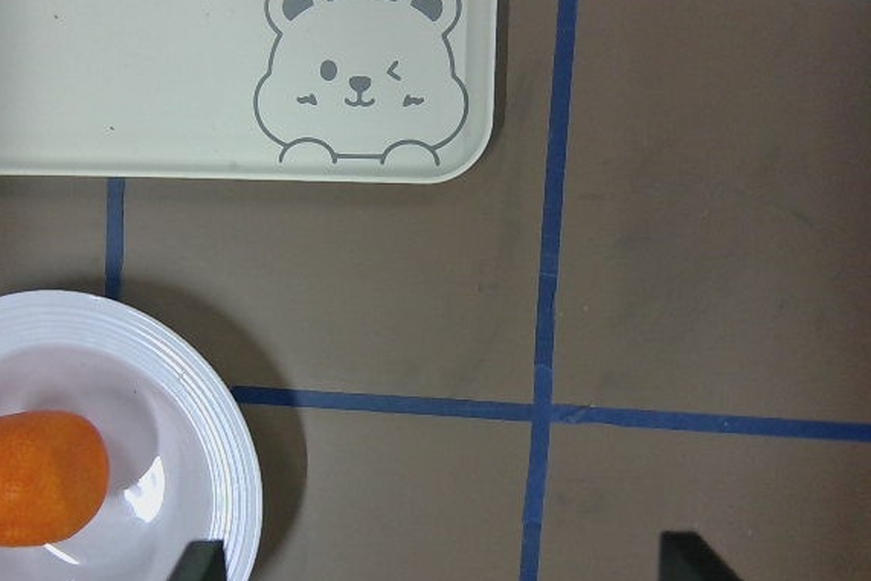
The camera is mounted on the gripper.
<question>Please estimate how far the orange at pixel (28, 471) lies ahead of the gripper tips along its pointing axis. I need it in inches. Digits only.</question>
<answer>7.3</answer>
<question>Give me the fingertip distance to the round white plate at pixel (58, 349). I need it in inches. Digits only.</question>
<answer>11.7</answer>
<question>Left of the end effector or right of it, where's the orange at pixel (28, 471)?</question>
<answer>left</answer>
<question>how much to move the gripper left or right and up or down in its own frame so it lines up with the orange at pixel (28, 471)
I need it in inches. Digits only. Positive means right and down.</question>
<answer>(-7.5, 2.0)</answer>
